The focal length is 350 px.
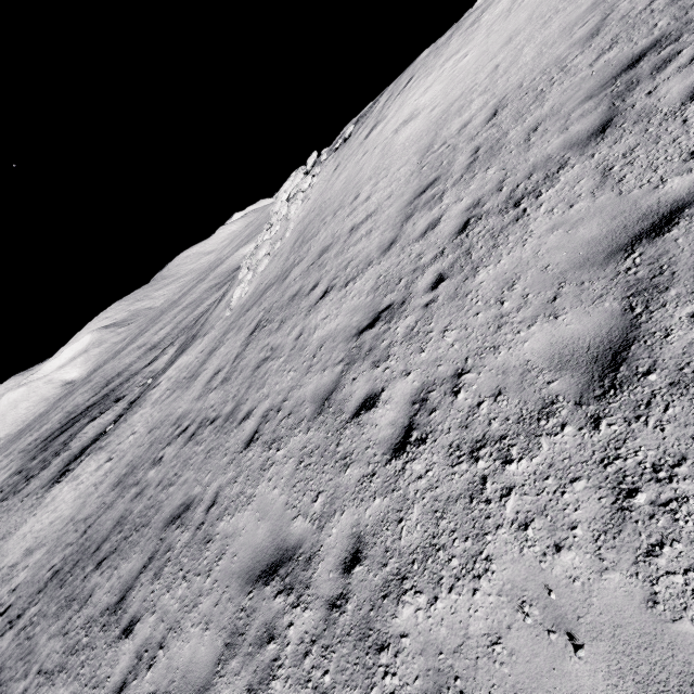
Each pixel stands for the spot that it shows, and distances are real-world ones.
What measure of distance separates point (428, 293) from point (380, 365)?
148cm

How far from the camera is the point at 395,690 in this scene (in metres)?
2.68

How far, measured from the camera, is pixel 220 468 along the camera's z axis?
7.42m

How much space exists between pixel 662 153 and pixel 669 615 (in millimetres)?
4684

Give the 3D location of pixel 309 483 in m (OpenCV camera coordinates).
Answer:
(-0.54, 1.95, 4.98)

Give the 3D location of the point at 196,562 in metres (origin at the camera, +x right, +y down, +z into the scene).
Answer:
(-2.53, 3.63, 5.85)

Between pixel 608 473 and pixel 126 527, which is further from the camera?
pixel 126 527

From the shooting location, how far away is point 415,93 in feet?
43.7

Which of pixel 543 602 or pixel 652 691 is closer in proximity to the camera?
pixel 652 691

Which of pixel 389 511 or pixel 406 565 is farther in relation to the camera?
pixel 389 511

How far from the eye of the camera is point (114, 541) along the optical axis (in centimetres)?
940

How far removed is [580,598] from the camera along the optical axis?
7.40ft

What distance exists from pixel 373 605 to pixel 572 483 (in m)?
2.08

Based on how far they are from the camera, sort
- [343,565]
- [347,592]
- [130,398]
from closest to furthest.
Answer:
[347,592] → [343,565] → [130,398]

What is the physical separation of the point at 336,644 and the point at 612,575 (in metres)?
2.44

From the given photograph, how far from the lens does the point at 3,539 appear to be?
2111 cm

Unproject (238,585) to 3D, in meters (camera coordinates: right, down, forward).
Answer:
(-1.49, 3.26, 4.75)

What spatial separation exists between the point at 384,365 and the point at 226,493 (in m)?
3.97

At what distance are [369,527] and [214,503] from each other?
4161 millimetres

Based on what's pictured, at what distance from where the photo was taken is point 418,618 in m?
2.87

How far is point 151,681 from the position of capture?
479cm

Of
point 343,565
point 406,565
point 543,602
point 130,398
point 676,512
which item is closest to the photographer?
point 676,512

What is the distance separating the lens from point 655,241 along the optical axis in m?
3.42
